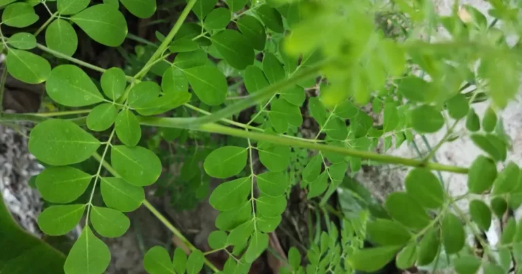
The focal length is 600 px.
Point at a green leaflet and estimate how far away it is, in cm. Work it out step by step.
Pixel: (61, 143)
Endpoints: (29, 139), (98, 146)
Span in pixels = sqrt((98 - 29)^2 + (146 - 139)^2) = 69 px
Actual span ≈ 2.2 cm
Depth = focal length * actual span / span in pixels = 600 * 2.2 / 69 = 19.1 cm
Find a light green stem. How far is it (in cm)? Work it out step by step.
Pixel: (305, 144)
Endpoints: (142, 117), (465, 171)
Span in pixels = sqrt((465 - 142)^2 + (171 - 117)^2) = 327 px
Actual span ≈ 9.6 cm
Depth = focal length * actual span / span in pixels = 600 * 9.6 / 327 = 17.6 cm
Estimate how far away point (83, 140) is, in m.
0.19
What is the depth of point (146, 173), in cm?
19.7
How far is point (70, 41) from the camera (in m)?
0.21
